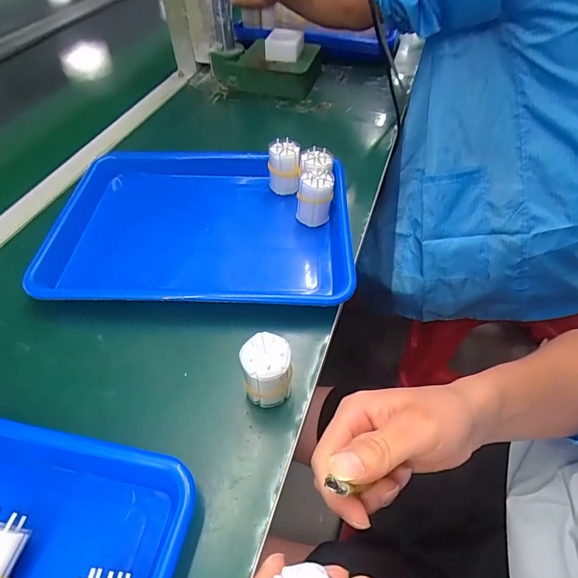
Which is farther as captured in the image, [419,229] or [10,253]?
[419,229]

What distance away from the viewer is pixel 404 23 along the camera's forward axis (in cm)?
59.7

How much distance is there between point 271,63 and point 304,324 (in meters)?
0.511

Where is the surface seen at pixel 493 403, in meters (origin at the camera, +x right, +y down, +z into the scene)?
(0.147, 0.082, 0.284)

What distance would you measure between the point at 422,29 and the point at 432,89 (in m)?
0.096

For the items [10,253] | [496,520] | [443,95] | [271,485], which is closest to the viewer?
[271,485]

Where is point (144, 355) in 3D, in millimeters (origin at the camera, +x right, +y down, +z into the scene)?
(-137, 63, 375)

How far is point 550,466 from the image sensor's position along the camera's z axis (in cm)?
39.5

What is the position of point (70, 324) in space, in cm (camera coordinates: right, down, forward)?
(-21.7, 3.6, 39.2)

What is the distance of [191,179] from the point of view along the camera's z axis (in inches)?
20.99

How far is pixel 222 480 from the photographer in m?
0.301

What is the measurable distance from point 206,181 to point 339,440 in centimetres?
39.6

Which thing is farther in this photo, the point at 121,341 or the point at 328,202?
the point at 328,202

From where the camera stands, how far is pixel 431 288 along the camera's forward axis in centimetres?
74.3

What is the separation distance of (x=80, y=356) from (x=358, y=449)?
277 mm

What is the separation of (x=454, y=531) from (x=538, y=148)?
1.811ft

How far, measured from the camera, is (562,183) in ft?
2.009

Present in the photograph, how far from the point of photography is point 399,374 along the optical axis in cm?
119.0

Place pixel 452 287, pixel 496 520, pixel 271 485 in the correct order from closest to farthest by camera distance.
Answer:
pixel 271 485, pixel 496 520, pixel 452 287

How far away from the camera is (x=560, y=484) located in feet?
1.238

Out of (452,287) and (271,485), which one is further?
(452,287)

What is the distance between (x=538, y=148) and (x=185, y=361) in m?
0.608

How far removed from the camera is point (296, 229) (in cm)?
47.7
